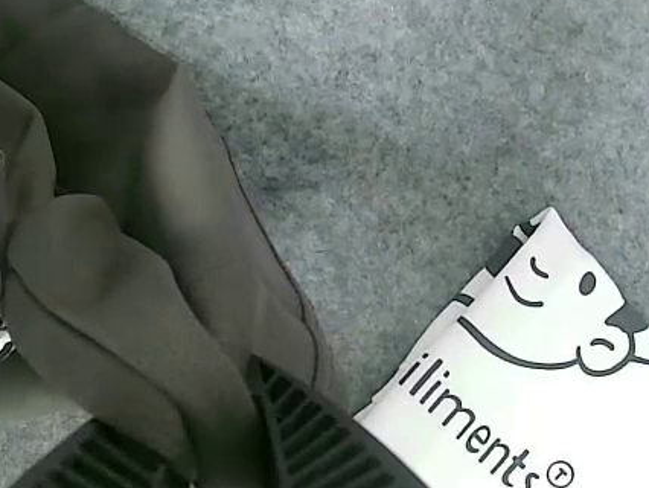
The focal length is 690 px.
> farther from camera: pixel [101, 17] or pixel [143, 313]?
pixel [101, 17]
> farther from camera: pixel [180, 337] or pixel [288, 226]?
pixel [288, 226]
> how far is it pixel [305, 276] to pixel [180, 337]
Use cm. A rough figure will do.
17 cm
